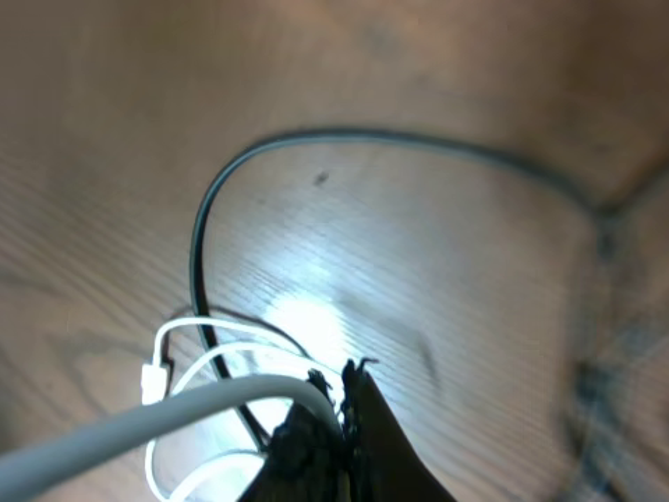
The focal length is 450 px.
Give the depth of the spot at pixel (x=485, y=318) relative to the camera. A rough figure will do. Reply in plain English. The distance from the camera to the spot at pixel (x=485, y=318) is 20 centimeters.
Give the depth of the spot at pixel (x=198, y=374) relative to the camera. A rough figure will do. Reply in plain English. The distance from the camera to the spot at pixel (x=198, y=374) is 24 centimeters.
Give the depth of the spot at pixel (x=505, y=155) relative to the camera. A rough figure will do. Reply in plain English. The distance from the camera to the spot at pixel (x=505, y=155) is 19 centimeters.
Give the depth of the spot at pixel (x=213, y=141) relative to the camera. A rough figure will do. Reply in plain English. The distance from the camera to the spot at pixel (x=213, y=141) is 21 centimeters.
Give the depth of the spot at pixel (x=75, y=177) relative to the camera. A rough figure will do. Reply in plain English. The distance from the camera to the spot at pixel (x=75, y=177) is 23 centimeters.
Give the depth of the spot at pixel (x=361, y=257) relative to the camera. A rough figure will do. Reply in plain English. The distance from the camera to the spot at pixel (x=361, y=257) is 21 centimeters.
